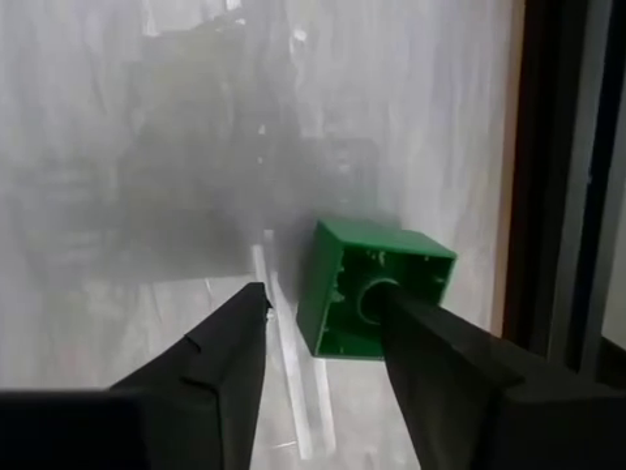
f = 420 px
[request] Work out which of the dark frame rail at (537, 183) and the small green block at (355, 282) is closer to the camera.
[reply] The small green block, it seems.
[request] For the spot at (613, 165) and the spot at (104, 187), which is farther from the camera?
[reply] The more distant is the spot at (613, 165).
[request] From where this photo was taken, how far away is the spot at (184, 217)?
[reply] It's roughly 11.6 cm from the lens.
